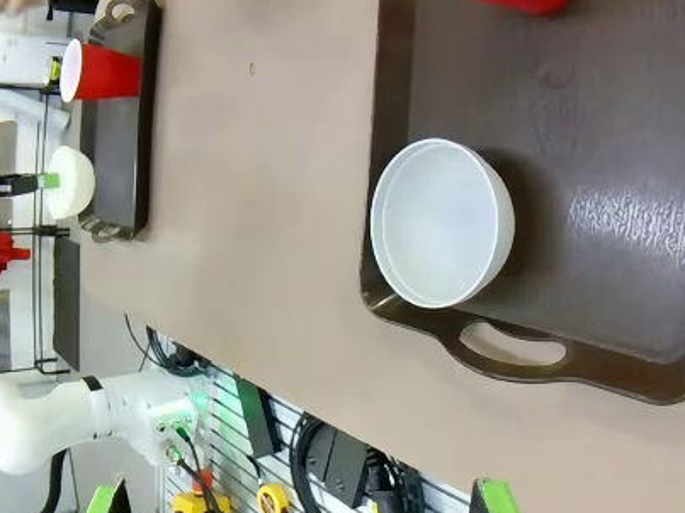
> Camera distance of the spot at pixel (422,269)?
Approx. 45.6 cm.
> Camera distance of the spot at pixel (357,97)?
Approx. 54.6 cm.
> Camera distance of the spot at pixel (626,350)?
Approx. 36.1 cm.
